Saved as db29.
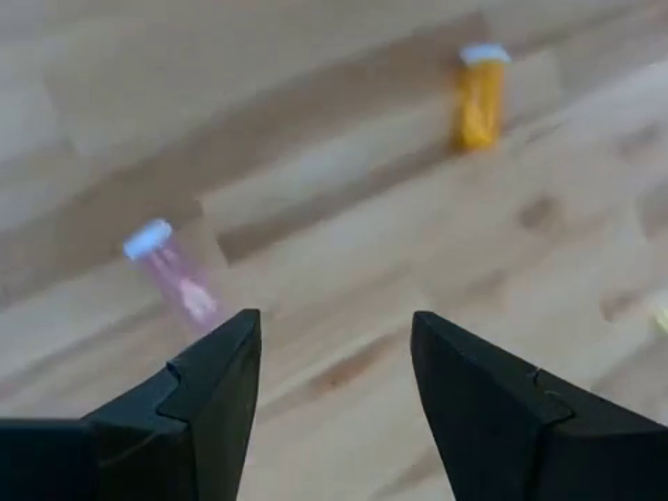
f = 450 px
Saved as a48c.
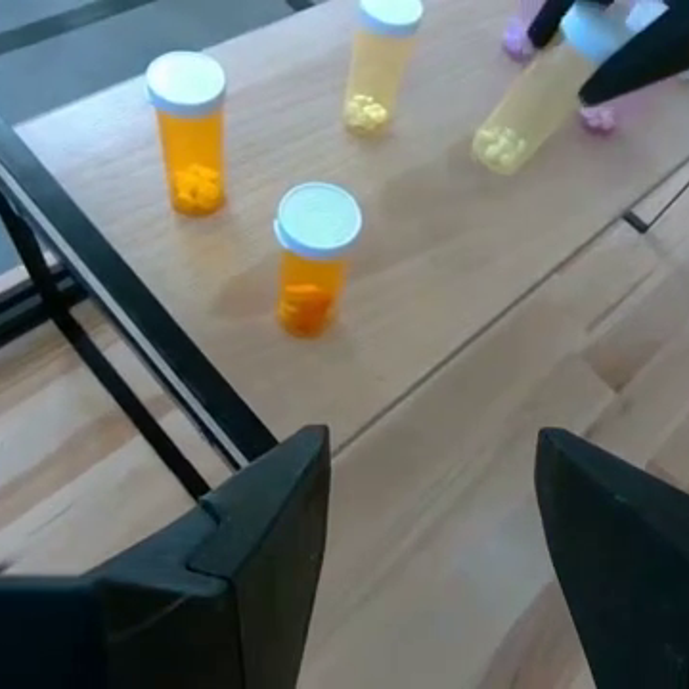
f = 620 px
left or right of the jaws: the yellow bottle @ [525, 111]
Right.
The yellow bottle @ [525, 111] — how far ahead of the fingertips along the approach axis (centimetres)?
20.1 cm.
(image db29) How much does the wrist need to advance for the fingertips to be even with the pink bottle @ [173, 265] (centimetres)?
14.3 cm.
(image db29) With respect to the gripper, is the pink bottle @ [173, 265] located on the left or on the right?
Left.
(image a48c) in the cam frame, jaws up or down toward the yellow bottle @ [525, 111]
Up.
